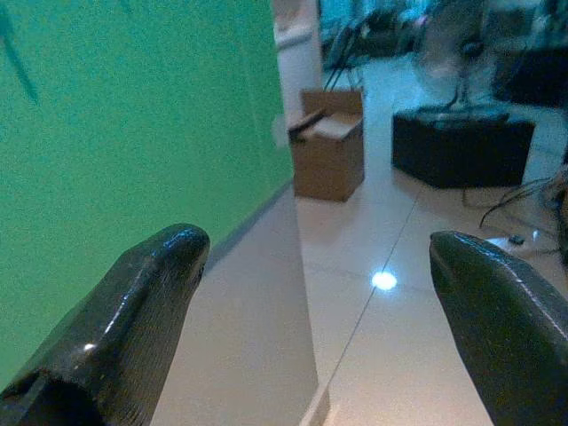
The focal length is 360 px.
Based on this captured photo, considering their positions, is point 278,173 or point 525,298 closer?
point 525,298

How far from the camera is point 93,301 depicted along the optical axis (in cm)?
6.5

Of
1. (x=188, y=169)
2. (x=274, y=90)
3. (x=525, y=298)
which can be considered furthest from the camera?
(x=274, y=90)

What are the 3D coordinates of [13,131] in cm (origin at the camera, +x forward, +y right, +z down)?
(22.3, -17.1, -5.3)

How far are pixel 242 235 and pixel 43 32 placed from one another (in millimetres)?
291

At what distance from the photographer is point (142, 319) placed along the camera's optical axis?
0.215ft

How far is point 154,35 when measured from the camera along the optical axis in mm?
298

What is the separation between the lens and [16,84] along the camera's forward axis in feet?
0.722

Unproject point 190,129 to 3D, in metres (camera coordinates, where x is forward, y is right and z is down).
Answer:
(0.348, -0.094, -0.085)

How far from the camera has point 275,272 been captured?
550 millimetres

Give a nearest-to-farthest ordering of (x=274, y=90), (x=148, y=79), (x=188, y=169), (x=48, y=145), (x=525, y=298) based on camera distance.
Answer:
(x=525, y=298)
(x=48, y=145)
(x=148, y=79)
(x=188, y=169)
(x=274, y=90)

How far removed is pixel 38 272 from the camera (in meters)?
0.249

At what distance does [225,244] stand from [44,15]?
27.5 centimetres

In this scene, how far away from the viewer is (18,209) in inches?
9.13

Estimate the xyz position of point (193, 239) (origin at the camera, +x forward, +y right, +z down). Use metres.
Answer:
(0.094, -0.024, 0.006)

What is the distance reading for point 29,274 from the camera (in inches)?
9.62

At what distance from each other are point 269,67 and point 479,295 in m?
0.423

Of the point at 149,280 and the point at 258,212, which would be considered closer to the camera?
the point at 149,280

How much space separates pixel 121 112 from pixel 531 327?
299mm

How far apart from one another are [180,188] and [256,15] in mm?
222

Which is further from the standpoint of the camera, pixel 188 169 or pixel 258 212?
pixel 258 212

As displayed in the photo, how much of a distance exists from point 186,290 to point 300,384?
2.308ft

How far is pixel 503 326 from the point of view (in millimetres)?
69
